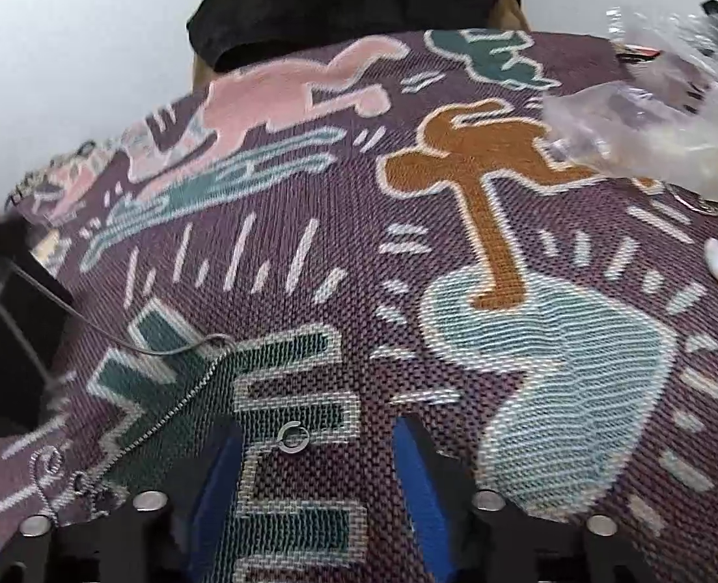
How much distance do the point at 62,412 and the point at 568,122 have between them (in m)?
0.33

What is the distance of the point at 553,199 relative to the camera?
0.19 m

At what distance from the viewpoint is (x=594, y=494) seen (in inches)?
4.13

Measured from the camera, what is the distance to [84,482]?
0.15 meters

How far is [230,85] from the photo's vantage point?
1.145 feet

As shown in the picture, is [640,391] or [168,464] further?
[168,464]

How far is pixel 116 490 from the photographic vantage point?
143 mm

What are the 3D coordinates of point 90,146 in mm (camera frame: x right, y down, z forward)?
(-1203, -700, 1454)

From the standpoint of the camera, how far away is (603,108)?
19.4 cm

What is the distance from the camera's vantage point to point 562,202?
0.626 feet

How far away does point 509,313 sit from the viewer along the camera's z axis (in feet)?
0.52

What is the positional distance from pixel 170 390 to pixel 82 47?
179.2cm

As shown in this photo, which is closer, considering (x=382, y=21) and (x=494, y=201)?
(x=494, y=201)

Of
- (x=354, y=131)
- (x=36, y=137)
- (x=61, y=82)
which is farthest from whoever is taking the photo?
(x=36, y=137)

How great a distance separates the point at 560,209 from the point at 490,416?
4.65 inches

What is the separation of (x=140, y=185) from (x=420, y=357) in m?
0.32

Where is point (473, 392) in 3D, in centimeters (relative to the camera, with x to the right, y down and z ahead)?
(4.3, 3.6, 14.2)
